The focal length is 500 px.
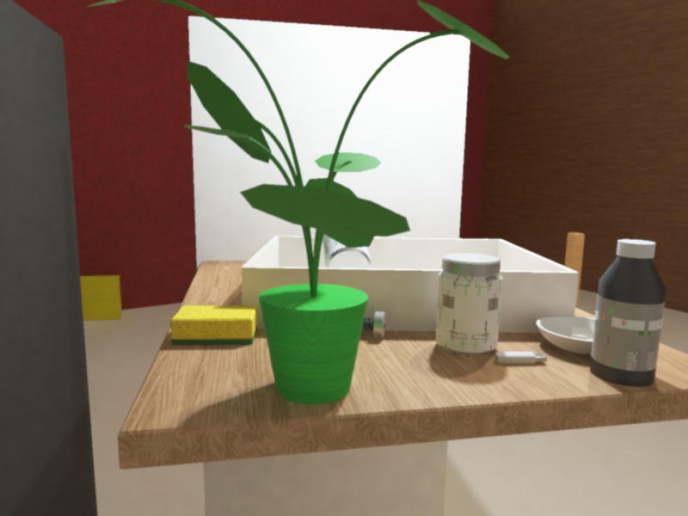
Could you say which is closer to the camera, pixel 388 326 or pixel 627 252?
pixel 627 252

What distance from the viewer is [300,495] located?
119.3 centimetres

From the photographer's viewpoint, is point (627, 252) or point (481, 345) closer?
point (627, 252)

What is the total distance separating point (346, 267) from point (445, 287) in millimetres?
210

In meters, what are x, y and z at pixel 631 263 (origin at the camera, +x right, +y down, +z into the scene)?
(0.259, 0.005, 0.455)

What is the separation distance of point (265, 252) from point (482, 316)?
0.344 m

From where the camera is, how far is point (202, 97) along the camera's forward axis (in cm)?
41.0

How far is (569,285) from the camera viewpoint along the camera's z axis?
0.601m

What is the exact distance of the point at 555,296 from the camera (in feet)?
1.980

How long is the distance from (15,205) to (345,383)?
619 millimetres

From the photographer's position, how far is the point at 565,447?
168.0 centimetres

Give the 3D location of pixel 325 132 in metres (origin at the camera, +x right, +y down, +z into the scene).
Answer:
(-0.039, -0.265, 1.062)

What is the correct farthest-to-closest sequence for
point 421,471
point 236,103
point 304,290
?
1. point 421,471
2. point 304,290
3. point 236,103

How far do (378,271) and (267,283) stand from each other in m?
0.134

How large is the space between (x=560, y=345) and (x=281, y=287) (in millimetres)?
304

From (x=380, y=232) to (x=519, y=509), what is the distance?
1347 mm

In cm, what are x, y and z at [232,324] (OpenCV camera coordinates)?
(-12.1, 7.2, 54.7)

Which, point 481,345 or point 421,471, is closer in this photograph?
point 481,345

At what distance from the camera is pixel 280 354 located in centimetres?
40.8

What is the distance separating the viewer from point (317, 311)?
38.7cm

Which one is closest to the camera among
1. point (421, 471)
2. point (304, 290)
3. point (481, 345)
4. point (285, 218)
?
point (285, 218)

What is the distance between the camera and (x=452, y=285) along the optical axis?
52.0 cm

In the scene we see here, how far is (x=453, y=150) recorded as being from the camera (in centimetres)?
112.2
